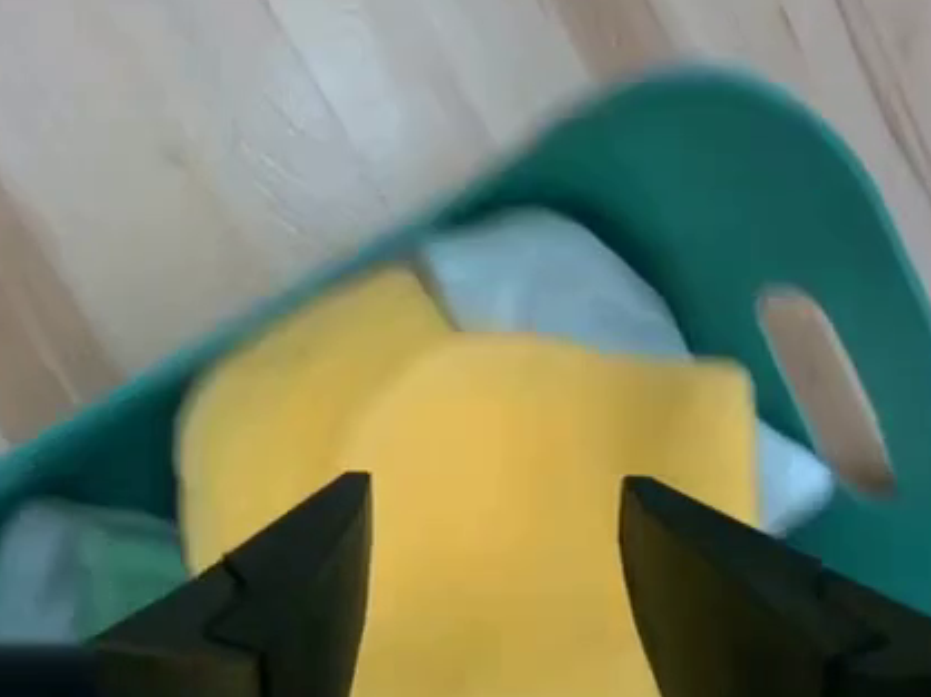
**Question:** Based on the image, should the gripper go right or left to line up with the white cloth at (546, 277)?
[1] left
[2] right
**Answer:** 2

**Question:** in the picture, is the yellow cloth at (475, 444) down or up relative to the white cloth at (546, 277)?
[1] down
[2] up
**Answer:** 1

